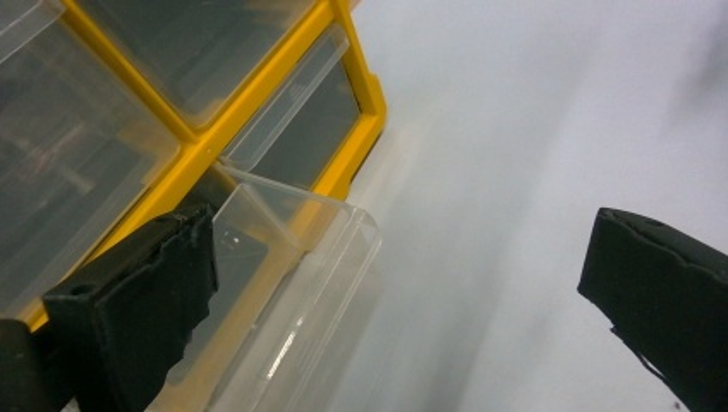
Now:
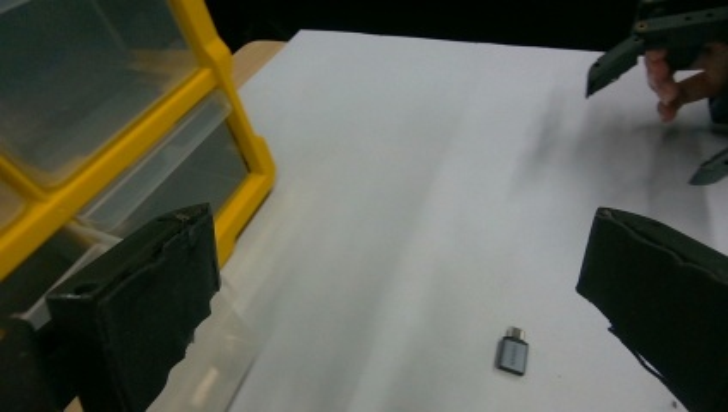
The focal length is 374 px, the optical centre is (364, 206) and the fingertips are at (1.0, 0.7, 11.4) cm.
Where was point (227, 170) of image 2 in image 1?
[342, 111]
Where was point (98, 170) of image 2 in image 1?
[236, 112]
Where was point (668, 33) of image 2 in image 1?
out of view
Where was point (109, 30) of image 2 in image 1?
out of view
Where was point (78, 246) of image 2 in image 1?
[222, 186]
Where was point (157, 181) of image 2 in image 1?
[285, 121]
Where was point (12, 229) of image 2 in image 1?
[172, 169]
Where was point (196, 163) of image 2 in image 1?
[317, 104]
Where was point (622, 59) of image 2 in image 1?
out of view
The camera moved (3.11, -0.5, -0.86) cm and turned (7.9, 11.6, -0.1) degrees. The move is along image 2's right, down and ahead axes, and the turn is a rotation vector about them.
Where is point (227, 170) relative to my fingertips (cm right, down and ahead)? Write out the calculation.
In image 1: (342, 111)
Lens distortion: small
Without the rotation = (342, 111) rotated by (-7.9, -11.6, 0.1) degrees = (266, 162)
Parallax in x = 266 - 227 = 39 px
Pixels from centre = 266 - 364 = -98 px
Depth = (focal length · move right - pixels from centre · move ahead) / parallax = (374 · 3.11 - (-98) · (-0.86)) / 39 = (1163.14 - 84.28) / 39 = 1078.86 / 39 = 27.7 cm
Right of the camera = (x - centre x) · depth / focal length = (227 - 364) · 27.7 / 374 = -10.1 cm
Down from the camera = (y - centre y) · depth / focal length = (170 - 206) · 27.7 / 374 = -2.7 cm
From the fingertips = (right, down, depth) - fingertips = (-10.1, -2.7, 27.7) - (1.0, 0.7, 11.4) = (-11.1, -3.4, 16.3) cm
Between the fingers? no
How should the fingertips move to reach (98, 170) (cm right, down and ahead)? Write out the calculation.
In image 1: (236, 112)
Lens distortion: small
Without the rotation = (236, 112) rotated by (-7.9, -11.6, 0.1) degrees = (149, 159)
Parallax in x = 149 - 98 = 51 px
Pixels from centre = 149 - 364 = -215 px
Depth = (focal length · move right - pixels from centre · move ahead) / parallax = (374 · 3.11 - (-215) · (-0.86)) / 51 = (1163.14 - 184.9) / 51 = 978.24 / 51 = 19.2 cm
Right of the camera = (x - centre x) · depth / focal length = (98 - 364) · 19.2 / 374 = -13.7 cm
Down from the camera = (y - centre y) · depth / focal length = (170 - 206) · 19.2 / 374 = -1.8 cm
From the fingertips = (right, down, depth) - fingertips = (-13.7, -1.8, 19.2) - (1.0, 0.7, 11.4) = (-14.7, -2.5, 7.8) cm
Between the fingers? no
